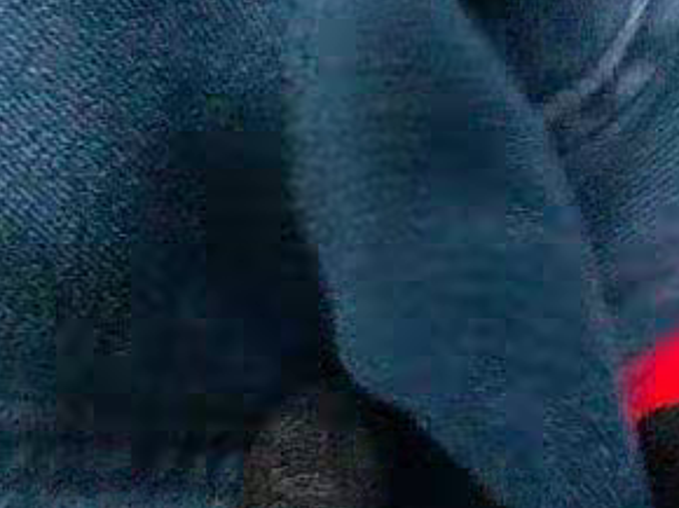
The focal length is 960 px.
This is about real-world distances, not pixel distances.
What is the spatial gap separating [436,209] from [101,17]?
3.4 cm

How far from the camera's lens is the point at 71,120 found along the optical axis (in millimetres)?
85

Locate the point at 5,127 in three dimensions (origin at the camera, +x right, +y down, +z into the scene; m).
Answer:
(-0.028, -0.010, 0.085)

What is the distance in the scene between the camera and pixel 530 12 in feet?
0.28

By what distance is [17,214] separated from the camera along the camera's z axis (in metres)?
0.09

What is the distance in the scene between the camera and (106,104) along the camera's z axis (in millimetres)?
85

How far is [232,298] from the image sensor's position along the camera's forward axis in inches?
3.54

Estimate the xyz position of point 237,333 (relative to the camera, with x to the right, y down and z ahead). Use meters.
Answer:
(-0.009, 0.008, 0.091)

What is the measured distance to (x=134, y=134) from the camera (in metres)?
0.09

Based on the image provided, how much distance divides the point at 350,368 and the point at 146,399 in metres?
0.03

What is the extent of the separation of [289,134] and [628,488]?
0.04 metres

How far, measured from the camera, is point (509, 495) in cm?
7.1

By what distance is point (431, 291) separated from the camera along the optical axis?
0.07 metres

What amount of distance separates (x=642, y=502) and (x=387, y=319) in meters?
0.03

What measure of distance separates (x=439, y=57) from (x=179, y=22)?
0.02 metres

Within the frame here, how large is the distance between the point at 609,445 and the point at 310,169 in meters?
0.03

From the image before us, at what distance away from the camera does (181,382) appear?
9.3 centimetres

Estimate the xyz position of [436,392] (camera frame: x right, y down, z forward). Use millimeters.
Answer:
(8, 11, 73)
